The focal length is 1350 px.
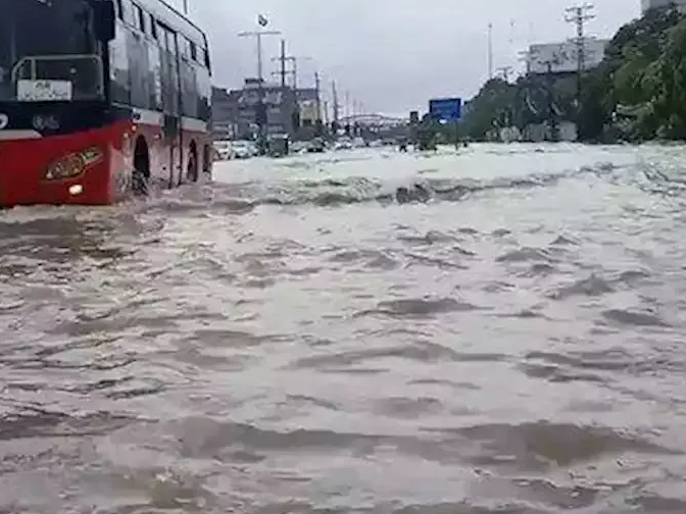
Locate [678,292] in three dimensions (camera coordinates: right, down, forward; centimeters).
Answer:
(154, 16, 631)

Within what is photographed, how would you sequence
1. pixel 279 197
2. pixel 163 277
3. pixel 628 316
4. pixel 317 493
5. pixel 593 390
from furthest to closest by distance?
pixel 279 197 > pixel 163 277 > pixel 628 316 > pixel 593 390 > pixel 317 493

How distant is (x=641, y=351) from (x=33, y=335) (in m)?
2.38

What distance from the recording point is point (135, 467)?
3.35 m

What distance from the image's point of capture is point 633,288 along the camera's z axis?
21.2 ft

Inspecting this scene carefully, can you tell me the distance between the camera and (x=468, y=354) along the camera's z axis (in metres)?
4.84

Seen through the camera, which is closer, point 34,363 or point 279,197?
point 34,363

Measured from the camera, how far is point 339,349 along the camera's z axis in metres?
4.96

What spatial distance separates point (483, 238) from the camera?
9.22m

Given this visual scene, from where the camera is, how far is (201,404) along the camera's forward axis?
4052 mm

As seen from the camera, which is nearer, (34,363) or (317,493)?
(317,493)

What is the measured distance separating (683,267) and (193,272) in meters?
2.61

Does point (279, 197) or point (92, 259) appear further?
point (279, 197)

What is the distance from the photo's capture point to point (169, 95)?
1507 cm

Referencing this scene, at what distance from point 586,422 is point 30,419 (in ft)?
5.24

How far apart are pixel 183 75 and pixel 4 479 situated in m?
13.6

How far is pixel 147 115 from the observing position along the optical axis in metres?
13.0

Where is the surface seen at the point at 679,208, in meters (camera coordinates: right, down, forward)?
(2.84, -0.41, 11.62)

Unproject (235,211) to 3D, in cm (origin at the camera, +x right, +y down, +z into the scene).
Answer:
(-97, -41, 1208)

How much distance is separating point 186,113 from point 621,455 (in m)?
13.7

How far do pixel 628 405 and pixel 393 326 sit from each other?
5.19 feet

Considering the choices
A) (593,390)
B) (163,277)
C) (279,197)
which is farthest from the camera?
(279,197)

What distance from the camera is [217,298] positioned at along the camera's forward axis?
6.31 m
